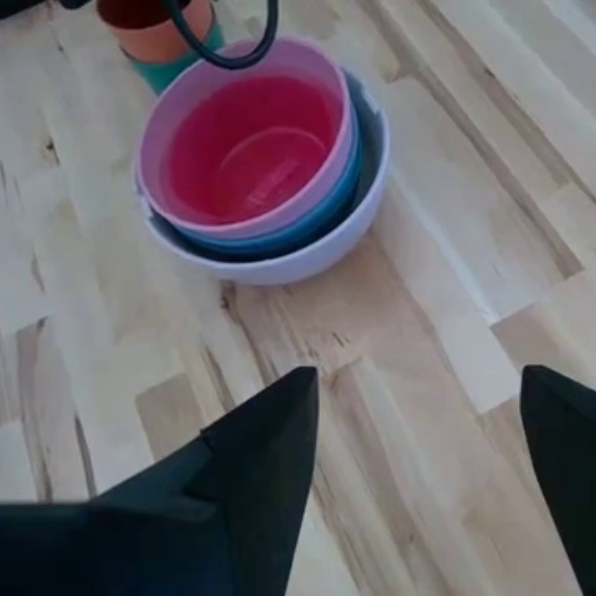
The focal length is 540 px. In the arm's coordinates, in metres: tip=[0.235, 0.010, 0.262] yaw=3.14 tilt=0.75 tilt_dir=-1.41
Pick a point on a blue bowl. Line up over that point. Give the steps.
Blue bowl: pixel (267, 243)
Going straight down, the gripper lands at: (452, 478)
Error right in the image ≈ -0.107 m
Error up in the image ≈ 0.137 m
Image right, in the arm's axes = (cos(yaw), sin(yaw)) = (cos(3.14), sin(3.14)) = (-1.000, 0.002)
Image up, in the arm's axes = (-sin(yaw), cos(yaw)) = (-0.002, -1.000)
Move = error right × image right + error up × image up = -0.107 × (-1.000, 0.002) + 0.137 × (-0.002, -1.000) = (0.107, -0.137) m
Target = tip + move = (0.235, 0.010) + (0.107, -0.137) = (0.342, -0.127) m
Length of the move = √(0.107² + (-0.137)²) = 0.174 m
Lined up already (within 0.02 m)? 0.174 ≥ 0.02, so no
